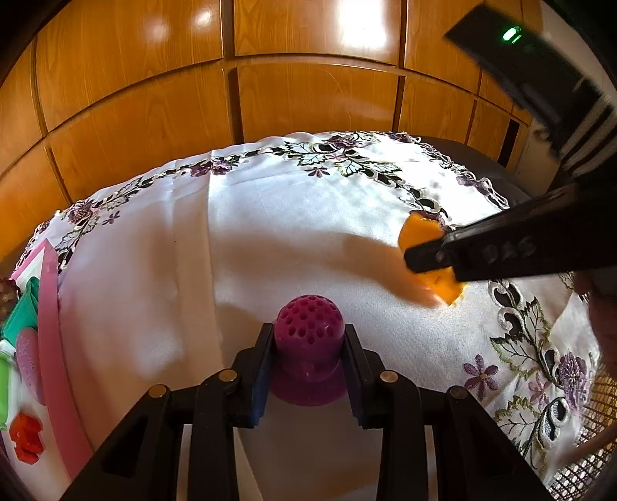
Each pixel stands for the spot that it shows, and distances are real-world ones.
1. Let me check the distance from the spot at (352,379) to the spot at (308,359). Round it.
The real-world distance between the spot at (352,379) and the spot at (308,359) is approximately 2 cm.
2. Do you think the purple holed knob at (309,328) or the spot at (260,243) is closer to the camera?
Between the spot at (260,243) and the purple holed knob at (309,328), the nearer to the camera turns out to be the purple holed knob at (309,328).
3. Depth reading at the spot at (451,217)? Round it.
Along the camera's viewing axis, the spot at (451,217) is 22 cm out.
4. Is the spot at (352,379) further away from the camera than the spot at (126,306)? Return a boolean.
False
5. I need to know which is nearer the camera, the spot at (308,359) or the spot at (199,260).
Of the spot at (308,359) and the spot at (199,260), the lower depth value goes to the spot at (308,359).
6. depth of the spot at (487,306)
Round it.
The camera sees the spot at (487,306) at a depth of 14 cm.
